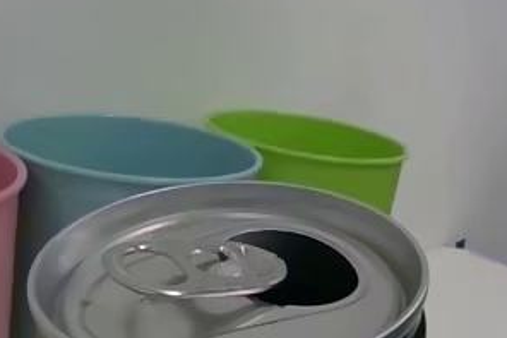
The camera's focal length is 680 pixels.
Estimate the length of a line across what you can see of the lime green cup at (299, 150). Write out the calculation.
Physical span ≈ 16.1 cm
Edges: (211, 127), (398, 176)
Span in pixels = √((398 - 211)² + (176 - 127)²) = 193 px
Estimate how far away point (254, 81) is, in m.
0.616
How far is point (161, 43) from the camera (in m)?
0.530
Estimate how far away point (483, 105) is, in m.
0.961
